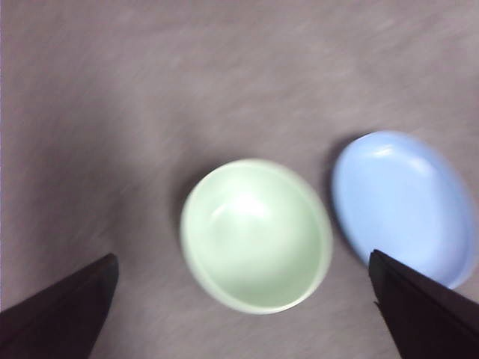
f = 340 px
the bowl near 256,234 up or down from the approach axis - Down
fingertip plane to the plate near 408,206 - 28.7 centimeters
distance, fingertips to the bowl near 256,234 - 23.7 centimeters
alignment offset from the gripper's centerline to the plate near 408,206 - Right: 20.4 centimeters, then down: 11.1 centimeters
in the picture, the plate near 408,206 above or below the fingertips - Above
